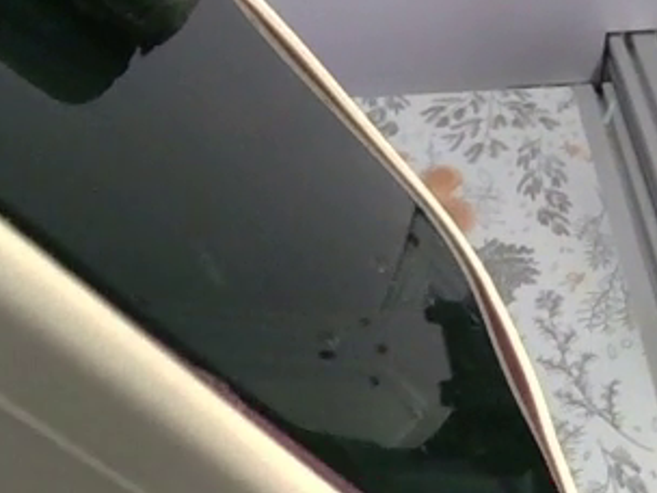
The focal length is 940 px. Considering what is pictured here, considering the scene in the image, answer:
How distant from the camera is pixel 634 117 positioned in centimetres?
69.0

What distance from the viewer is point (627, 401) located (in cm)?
50.8

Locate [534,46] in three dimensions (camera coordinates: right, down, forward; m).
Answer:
(0.177, -0.170, 0.782)

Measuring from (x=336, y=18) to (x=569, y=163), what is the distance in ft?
0.772

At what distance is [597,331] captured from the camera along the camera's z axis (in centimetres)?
54.7

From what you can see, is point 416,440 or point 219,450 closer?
point 219,450

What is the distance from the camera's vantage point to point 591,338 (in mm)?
544

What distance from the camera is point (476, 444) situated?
76 millimetres

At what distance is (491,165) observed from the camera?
670mm

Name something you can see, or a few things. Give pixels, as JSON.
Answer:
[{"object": "screen", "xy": [275, 251]}]

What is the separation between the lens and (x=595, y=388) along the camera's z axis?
0.518m

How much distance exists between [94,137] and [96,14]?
0.011 meters

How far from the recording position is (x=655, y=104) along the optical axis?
69.6cm

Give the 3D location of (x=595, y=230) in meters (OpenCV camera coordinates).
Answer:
(0.179, -0.011, 0.608)
